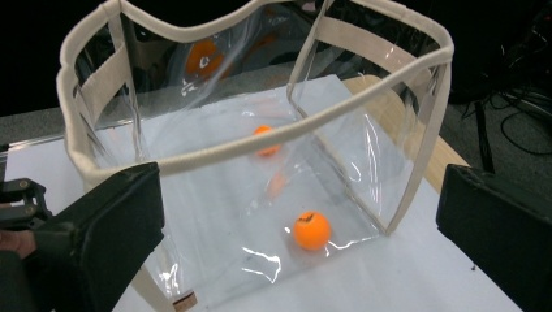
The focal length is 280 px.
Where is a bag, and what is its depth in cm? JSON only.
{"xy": [279, 100], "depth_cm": 45.5}
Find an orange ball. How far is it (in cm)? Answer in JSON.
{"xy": [311, 226], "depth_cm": 29.4}
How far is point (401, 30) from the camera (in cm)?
27.3
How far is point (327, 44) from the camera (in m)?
0.327
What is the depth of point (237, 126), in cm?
41.6
